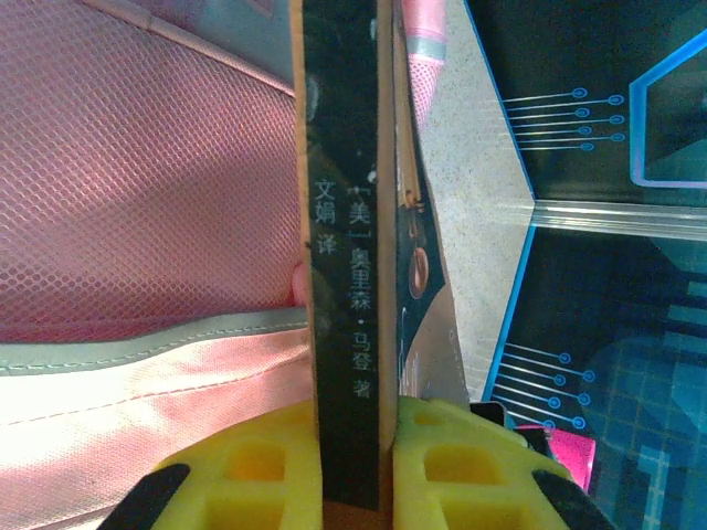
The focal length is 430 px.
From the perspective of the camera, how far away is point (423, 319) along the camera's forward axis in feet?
0.432

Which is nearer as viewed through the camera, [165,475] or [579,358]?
[165,475]

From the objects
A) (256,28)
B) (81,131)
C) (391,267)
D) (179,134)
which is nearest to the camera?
(391,267)

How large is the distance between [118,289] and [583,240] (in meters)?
0.793

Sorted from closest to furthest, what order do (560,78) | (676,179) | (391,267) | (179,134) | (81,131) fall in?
(391,267) → (81,131) → (179,134) → (560,78) → (676,179)

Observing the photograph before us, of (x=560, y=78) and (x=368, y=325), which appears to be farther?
(x=560, y=78)

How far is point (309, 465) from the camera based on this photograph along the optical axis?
0.211ft

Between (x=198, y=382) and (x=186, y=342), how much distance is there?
1.7 cm

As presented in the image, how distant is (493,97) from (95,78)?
51.3 centimetres

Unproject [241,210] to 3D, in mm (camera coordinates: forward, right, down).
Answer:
(159, -41, -20)

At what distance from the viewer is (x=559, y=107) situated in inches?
22.40

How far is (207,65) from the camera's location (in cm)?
14.1

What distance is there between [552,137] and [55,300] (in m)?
0.660

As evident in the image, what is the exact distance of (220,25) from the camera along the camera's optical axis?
0.150 metres

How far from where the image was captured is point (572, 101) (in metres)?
0.550

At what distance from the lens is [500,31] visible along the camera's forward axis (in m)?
0.489

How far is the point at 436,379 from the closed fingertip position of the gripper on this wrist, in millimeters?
54

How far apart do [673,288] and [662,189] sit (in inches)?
6.09

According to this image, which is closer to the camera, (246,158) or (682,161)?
(246,158)

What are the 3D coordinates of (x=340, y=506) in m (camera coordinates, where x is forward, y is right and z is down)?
(0.070, -0.002, 0.040)

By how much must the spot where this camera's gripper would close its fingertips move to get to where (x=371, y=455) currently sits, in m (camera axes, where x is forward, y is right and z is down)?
(-0.027, 0.002, -0.005)

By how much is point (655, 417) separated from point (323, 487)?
71.8 cm

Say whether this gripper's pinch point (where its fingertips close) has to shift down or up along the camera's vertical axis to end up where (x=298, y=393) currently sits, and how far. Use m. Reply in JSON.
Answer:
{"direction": "down", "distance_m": 0.025}

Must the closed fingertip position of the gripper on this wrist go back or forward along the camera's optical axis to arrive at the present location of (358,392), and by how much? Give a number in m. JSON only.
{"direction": "back", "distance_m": 0.029}

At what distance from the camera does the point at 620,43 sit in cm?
45.6

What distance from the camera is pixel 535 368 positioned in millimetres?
713

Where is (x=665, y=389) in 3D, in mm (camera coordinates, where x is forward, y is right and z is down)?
(615, 452, 181)
